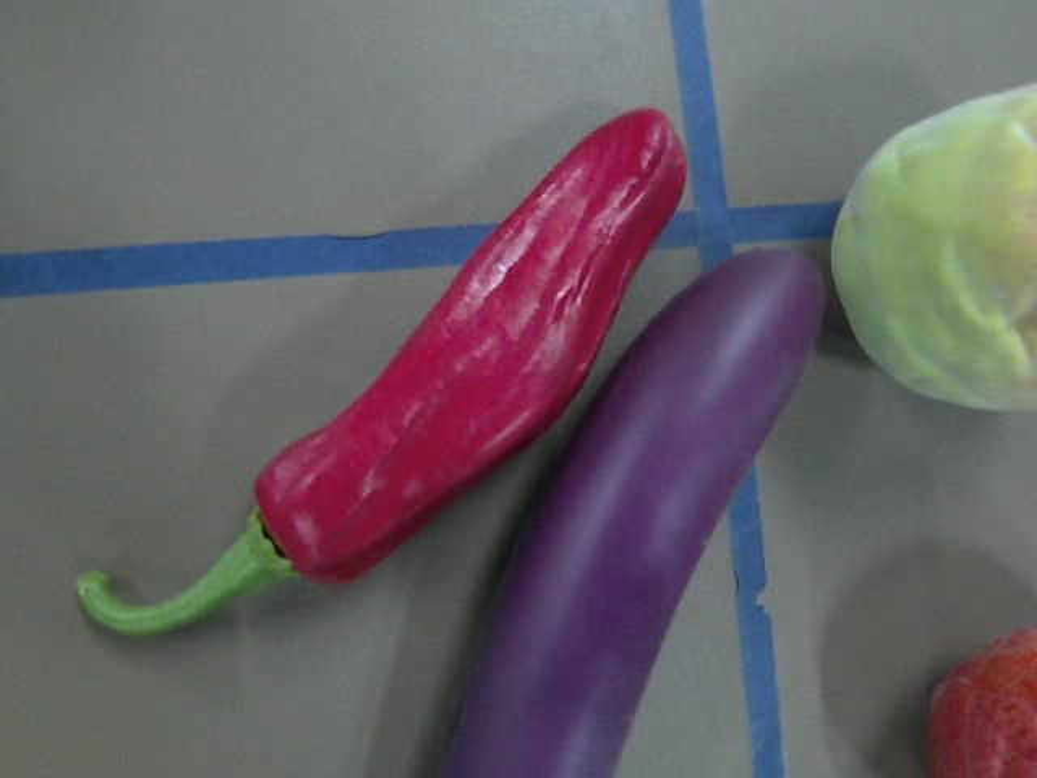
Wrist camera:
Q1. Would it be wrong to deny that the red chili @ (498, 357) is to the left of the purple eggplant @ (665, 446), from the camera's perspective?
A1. yes

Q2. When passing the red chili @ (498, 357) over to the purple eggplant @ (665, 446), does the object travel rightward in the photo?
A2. yes

